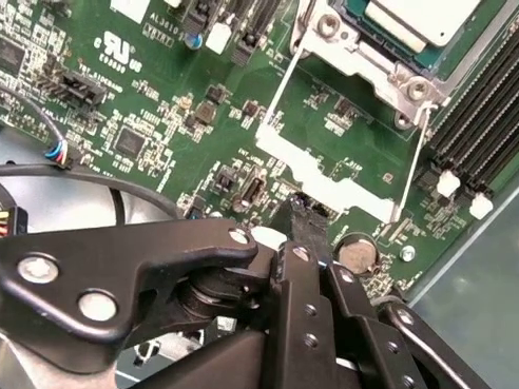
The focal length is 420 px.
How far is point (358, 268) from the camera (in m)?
0.216
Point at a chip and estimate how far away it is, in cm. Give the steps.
Pixel: (7, 55)
Edge pixels: (1, 69), (14, 43)
Size in the image = sqrt((14 - 1)^2 + (69 - 43)^2) = 29 px
Actual size ≈ 1.2 cm
Depth = focal length * actual size / size in the image = 420 * 1.2 / 29 = 17.4 cm
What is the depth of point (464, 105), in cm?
18.1
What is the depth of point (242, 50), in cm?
15.6
